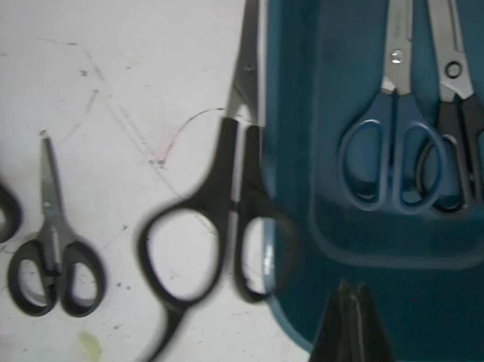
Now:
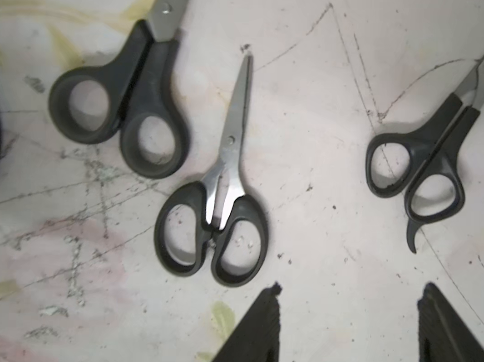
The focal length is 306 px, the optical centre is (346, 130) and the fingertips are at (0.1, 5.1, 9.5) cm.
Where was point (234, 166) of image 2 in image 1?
[58, 222]
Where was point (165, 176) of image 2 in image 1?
[5, 240]
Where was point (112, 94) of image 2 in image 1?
out of view
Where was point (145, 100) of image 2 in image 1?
out of view
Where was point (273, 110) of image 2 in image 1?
[78, 174]
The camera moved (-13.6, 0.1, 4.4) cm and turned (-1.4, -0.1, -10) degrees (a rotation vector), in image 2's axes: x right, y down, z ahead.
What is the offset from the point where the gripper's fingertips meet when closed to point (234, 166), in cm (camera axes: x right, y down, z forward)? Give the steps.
Match in image 1: (58, 222)
Lens distortion: small
Corrected for the turn = (58, 222) rotated by (1.4, 0.1, 10) degrees = (50, 163)
Parallax in x = 50 - 234 = -184 px
Pixels from centre = 50 - 346 = -296 px
Depth = (focal length * move right - pixels from centre * move ahead) / parallax = (306 * (-13.6) - (-296) * 4.4) / (-184) = (-4161.6 - (-1302.4)) / (-184) = -2859.2 / (-184) = 15.5 cm
Right of the camera = (x - centre x) * depth / focal length = (234 - 346) * 15.5 / 306 = -5.7 cm
Down from the camera = (y - centre y) * depth / focal length = (166 - 130) * 15.5 / 306 = 1.8 cm
From the fingertips = (right, down, depth) - fingertips = (-5.7, 1.8, 15.5) - (0.1, 5.1, 9.5) = (-5.8, -3.3, 6.0) cm
Between the fingers? no
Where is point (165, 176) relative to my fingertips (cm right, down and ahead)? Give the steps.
Match in image 1: (5, 240)
Lens distortion: small
Corrected for the turn = (5, 240) rotated by (1.4, 0.1, 10) degrees = (-5, 171)
Parallax in x = -5 - 165 = -170 px
Pixels from centre = -5 - 346 = -351 px
Depth = (focal length * move right - pixels from centre * move ahead) / parallax = (306 * (-13.6) - (-351) * 4.4) / (-170) = (-4161.6 - (-1544.4)) / (-170) = -2617.2 / (-170) = 15.4 cm
Right of the camera = (x - centre x) * depth / focal length = (165 - 346) * 15.4 / 306 = -9.1 cm
Down from the camera = (y - centre y) * depth / focal length = (176 - 130) * 15.4 / 306 = 2.3 cm
From the fingertips = (right, down, depth) - fingertips = (-9.1, 2.3, 15.4) - (0.1, 5.1, 9.5) = (-9.2, -2.8, 5.9) cm
Between the fingers? no
